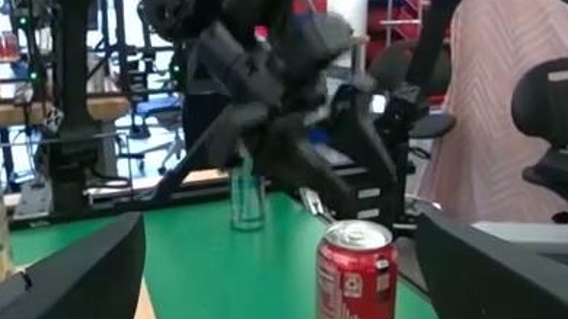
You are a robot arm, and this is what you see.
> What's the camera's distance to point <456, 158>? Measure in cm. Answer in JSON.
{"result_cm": 293.4}
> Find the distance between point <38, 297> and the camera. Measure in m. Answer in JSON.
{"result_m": 0.063}
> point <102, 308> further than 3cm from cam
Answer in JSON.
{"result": true}
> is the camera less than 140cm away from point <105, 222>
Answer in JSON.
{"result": true}
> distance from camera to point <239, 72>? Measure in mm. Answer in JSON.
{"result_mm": 412}
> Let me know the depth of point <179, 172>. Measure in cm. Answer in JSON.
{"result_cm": 82.2}
